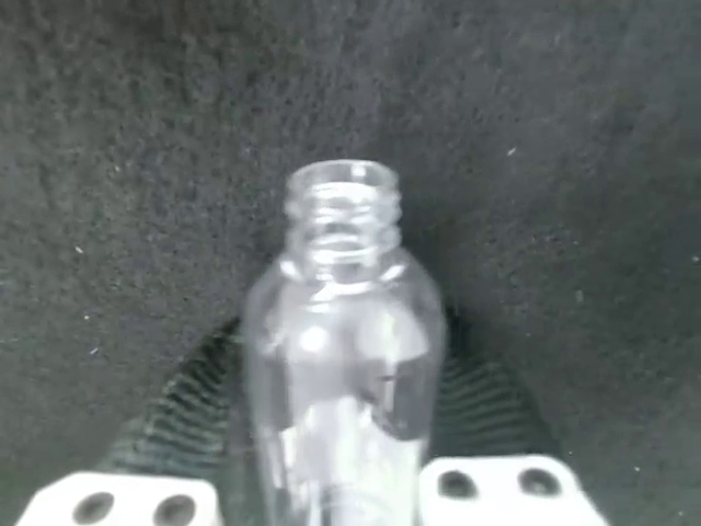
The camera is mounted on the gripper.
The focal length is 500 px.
Which of the spot at (193, 252) and the spot at (18, 369) is at the greater distance from the camera? Reply in plain English.
For the spot at (193, 252) versus the spot at (18, 369), the deeper object is the spot at (18, 369).
Can you tell how far the spot at (117, 45) is from the camera? Reply in plain English.
The spot at (117, 45) lies at roughly 9.7 centimeters from the camera.
How far is the spot at (145, 260) from where the picture was taken? Reply in plain English.
Relative to the camera, the spot at (145, 260) sits at a depth of 12.2 centimeters.
